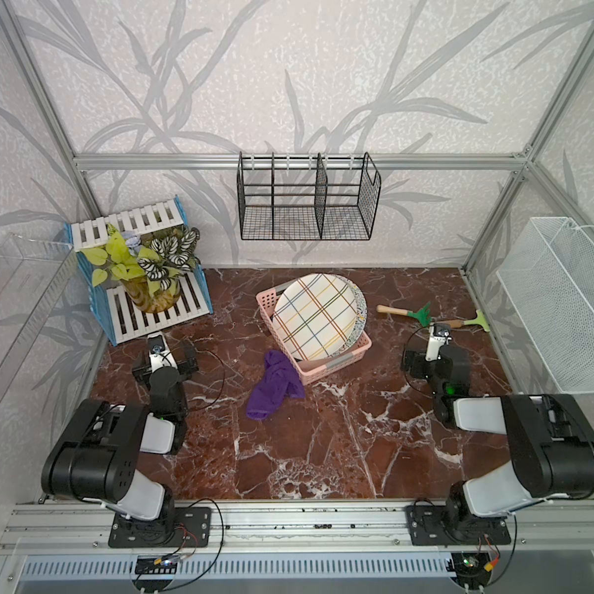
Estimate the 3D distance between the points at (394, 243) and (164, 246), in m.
0.736
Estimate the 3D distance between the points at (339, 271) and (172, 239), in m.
0.578
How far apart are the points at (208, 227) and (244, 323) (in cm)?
32.8
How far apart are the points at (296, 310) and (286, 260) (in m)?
0.267
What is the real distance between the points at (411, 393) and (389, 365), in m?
0.093
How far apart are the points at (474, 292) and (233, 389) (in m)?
0.862
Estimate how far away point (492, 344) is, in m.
1.061
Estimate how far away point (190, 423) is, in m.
0.894
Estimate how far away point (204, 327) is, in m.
1.079
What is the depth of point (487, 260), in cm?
118.4
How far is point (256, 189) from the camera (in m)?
1.051
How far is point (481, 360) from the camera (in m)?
1.013
